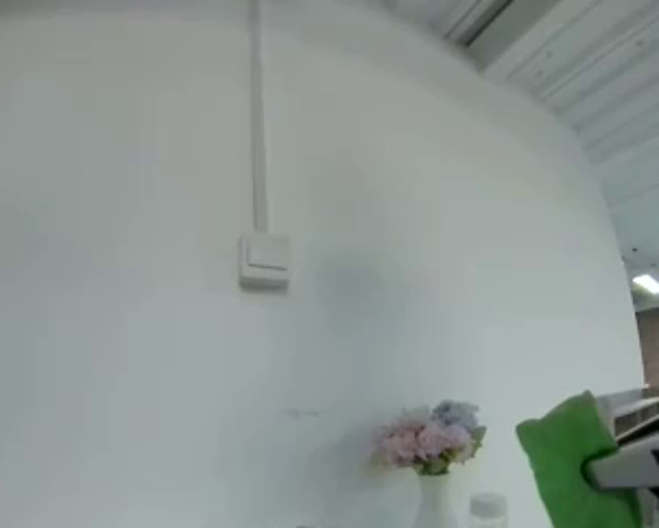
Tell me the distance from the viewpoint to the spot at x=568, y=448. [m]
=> around 0.210 meters
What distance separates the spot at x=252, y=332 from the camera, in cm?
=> around 54.1 centimeters
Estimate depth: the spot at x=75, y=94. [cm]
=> around 59.1 centimeters
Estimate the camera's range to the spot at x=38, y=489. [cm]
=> around 29.1 centimeters
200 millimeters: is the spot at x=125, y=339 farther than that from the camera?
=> yes
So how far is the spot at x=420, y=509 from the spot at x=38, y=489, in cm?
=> around 62.0 centimeters
